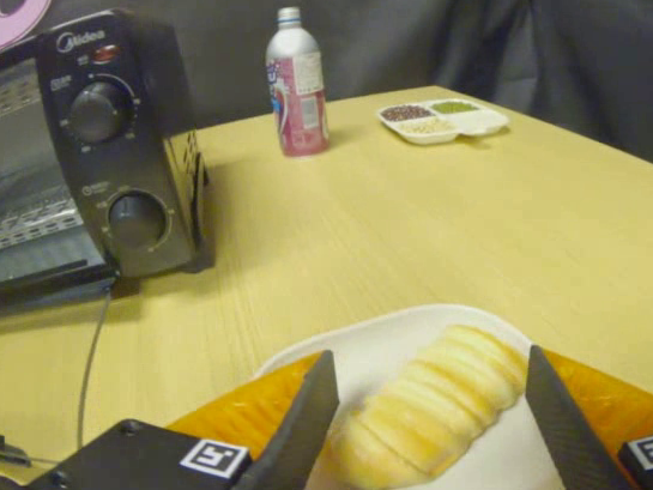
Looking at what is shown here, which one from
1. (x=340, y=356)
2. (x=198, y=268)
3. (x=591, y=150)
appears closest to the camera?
(x=340, y=356)

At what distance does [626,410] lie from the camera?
77 mm

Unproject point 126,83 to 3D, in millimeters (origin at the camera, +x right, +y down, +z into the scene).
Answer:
(-118, -94, 180)

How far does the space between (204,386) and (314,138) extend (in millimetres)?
361

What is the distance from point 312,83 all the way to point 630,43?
2.133 feet

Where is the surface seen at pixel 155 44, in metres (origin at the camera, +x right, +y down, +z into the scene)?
(-0.134, -0.151, 0.225)

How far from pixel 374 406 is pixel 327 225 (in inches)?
7.64

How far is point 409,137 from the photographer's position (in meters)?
0.439

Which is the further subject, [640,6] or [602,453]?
[640,6]

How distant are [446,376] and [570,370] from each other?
0.164 feet

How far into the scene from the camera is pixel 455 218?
11.62 inches

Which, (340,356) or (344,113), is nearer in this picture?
(340,356)

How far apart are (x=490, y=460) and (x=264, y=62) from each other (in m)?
0.730

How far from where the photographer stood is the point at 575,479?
6.9cm

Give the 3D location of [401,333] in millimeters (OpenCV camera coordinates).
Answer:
(35, 51, 189)

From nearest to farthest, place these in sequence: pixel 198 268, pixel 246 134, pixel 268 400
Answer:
pixel 268 400, pixel 198 268, pixel 246 134

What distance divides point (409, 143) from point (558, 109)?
58.7cm

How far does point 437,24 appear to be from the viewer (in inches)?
25.51

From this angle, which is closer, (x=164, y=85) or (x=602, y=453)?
(x=602, y=453)

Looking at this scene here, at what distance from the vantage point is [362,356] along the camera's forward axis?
0.184 m

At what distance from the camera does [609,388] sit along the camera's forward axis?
91mm

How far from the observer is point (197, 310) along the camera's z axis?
0.247 metres

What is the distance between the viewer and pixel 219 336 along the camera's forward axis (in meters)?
0.224
